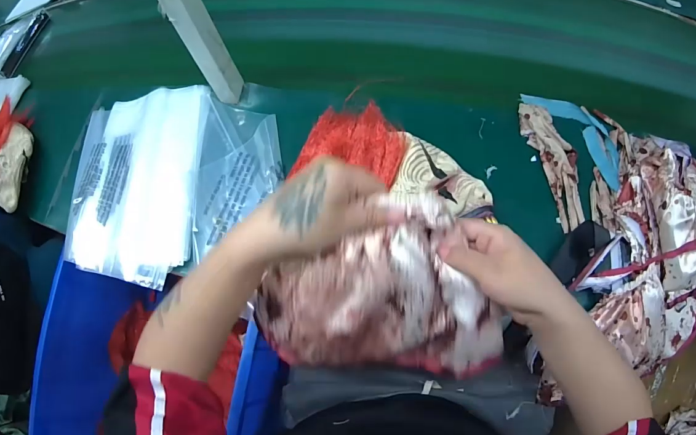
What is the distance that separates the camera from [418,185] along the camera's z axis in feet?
1.538

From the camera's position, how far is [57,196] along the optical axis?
1.984ft

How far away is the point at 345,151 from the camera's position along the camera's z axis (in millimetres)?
477

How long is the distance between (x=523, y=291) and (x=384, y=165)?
0.815 ft

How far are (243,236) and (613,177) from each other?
1.712ft

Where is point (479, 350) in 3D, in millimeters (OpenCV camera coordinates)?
(125, 131, 336)

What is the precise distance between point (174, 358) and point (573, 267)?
485 millimetres

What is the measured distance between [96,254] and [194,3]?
1.425ft

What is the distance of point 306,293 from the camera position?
334mm

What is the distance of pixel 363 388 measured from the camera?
545 mm

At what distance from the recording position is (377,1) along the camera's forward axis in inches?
27.09

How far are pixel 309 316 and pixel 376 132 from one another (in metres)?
0.252

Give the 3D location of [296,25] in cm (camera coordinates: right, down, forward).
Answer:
(-10.7, -39.9, 71.4)

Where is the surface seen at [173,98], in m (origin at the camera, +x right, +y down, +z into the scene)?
(-0.319, -0.210, 0.613)

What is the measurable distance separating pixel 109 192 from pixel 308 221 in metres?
0.486

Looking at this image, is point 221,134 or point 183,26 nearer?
point 183,26

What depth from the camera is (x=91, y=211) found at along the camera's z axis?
56.7 cm

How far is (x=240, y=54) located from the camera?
73.2 cm

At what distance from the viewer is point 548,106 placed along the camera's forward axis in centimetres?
53.8
